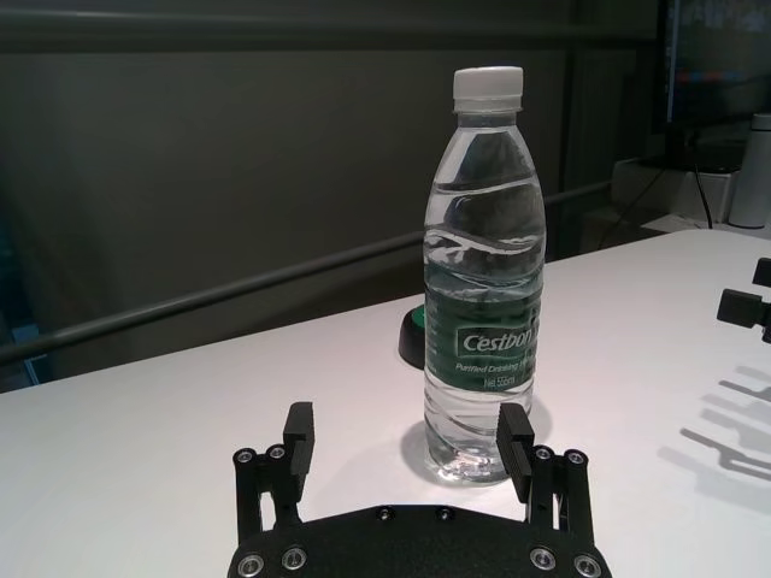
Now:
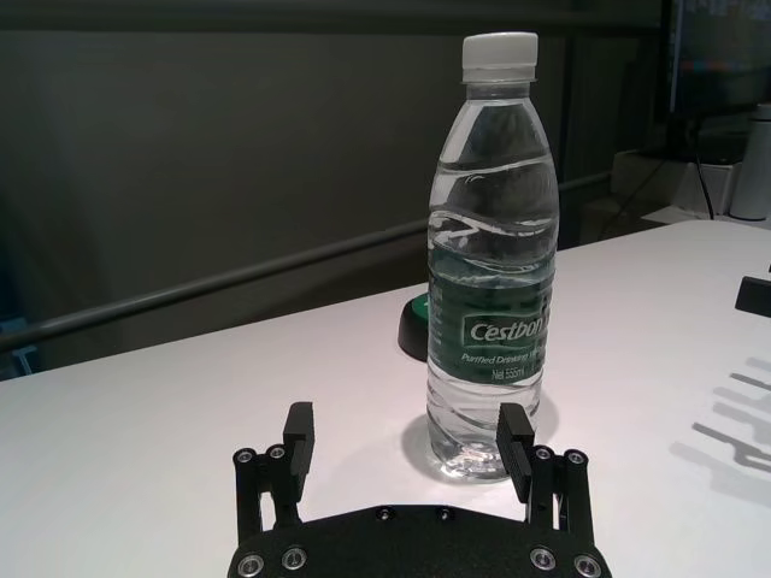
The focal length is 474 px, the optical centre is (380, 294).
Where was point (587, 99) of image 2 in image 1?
[587, 109]
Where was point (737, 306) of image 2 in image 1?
[719, 317]
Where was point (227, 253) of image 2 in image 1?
[233, 263]
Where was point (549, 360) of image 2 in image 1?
[539, 369]
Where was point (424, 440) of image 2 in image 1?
[422, 445]
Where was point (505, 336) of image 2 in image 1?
[496, 347]
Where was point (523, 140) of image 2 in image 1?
[512, 163]
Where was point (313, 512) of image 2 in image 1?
[313, 512]
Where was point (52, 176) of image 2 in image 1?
[64, 190]
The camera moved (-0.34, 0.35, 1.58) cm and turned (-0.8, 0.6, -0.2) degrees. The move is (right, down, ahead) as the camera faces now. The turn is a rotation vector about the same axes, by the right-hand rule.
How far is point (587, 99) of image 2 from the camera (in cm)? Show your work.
Match in image 1: (587, 109)
Lens distortion: small
With the camera's turn undone = (587, 109) rotated by (0.8, -0.6, 0.2) degrees = (583, 103)
Disparity in x = 583 − 587 = -4 px, too small to triangulate
Depth by eye ≈ 122.4 cm
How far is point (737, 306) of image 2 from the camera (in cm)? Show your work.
Match in image 1: (719, 317)
Lens distortion: small
With the camera's turn undone = (719, 317) rotated by (0.8, -0.6, 0.2) degrees = (711, 311)
Disparity in x = 711 − 737 = -26 px
Pixels from centre = 711 − 380 = 331 px
Depth = (focal length × move right − pixels from centre × move ahead) / disparity = (474 × (-0.34) − 331 × 1.58) / (-26) = (-161.16 − 522.98) / (-26) = -684.14 / (-26) = 26.3 cm
